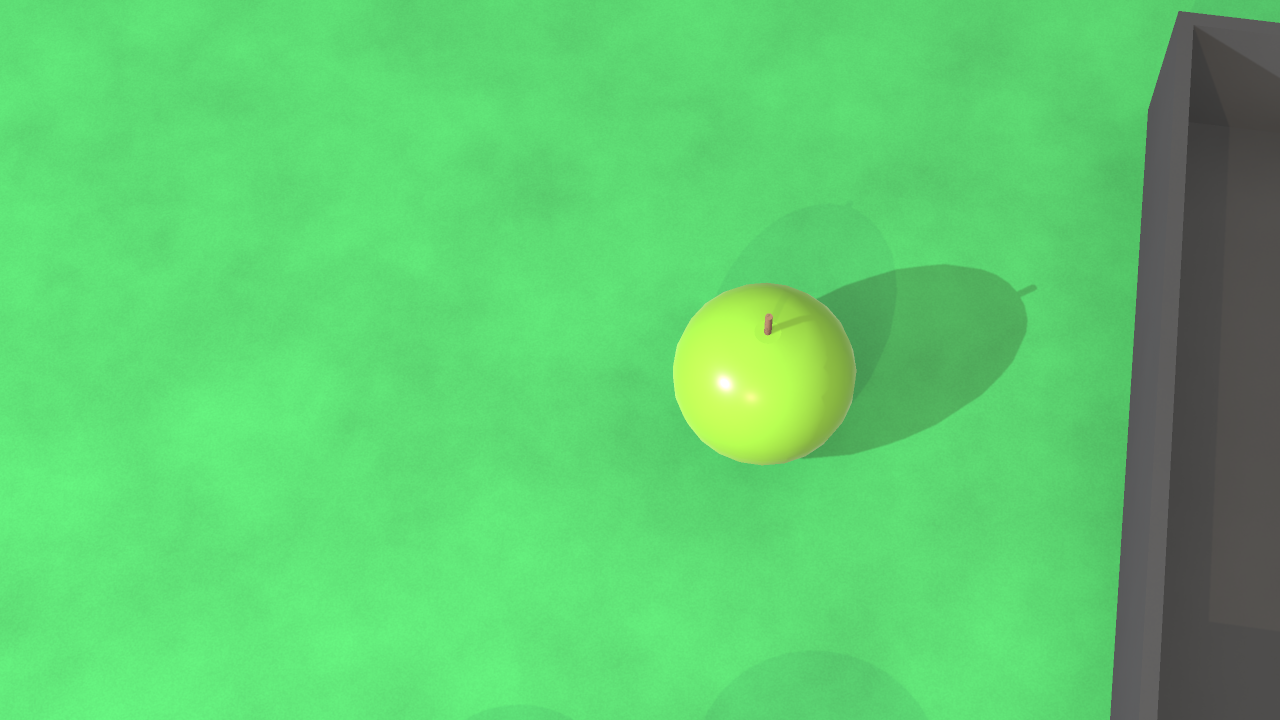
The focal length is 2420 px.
Query: What's the depth of the spot at pixel <1259, 155> in this frame? Roughly is fine. Spell it out.
Result: Ninety centimetres.
Query: What's the depth of the spot at pixel <469, 339> in this frame? Roughly is fine. Spell it out.
Result: Eighty-six centimetres.
Query: What's the depth of the spot at pixel <830, 344> in this frame? Roughly is fine. Spell it out.
Result: Eighty centimetres.
